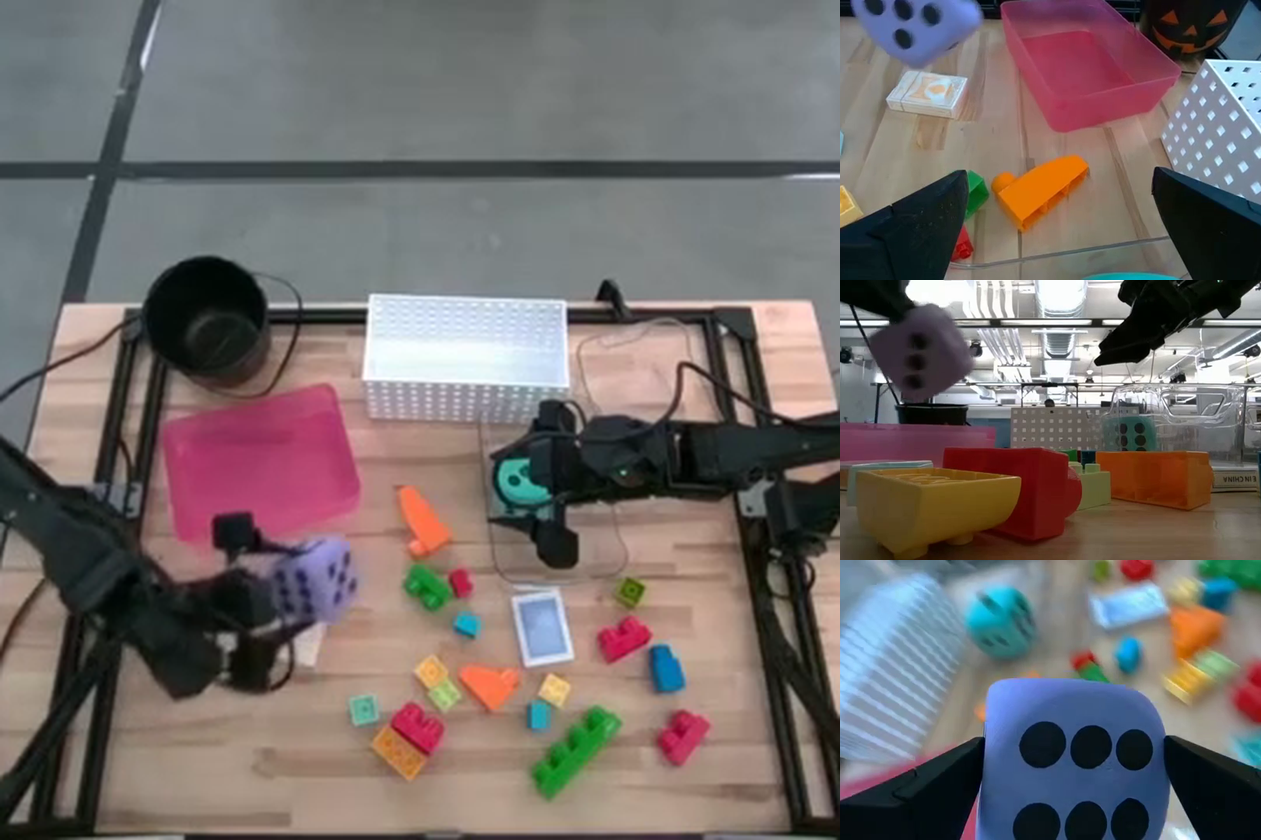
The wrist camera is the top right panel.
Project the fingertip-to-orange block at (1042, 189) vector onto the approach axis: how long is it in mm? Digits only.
139
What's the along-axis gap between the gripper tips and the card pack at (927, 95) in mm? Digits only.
261
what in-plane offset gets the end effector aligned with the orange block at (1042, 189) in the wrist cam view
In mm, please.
left 10 / down 87
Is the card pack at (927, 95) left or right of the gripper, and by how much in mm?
left 164
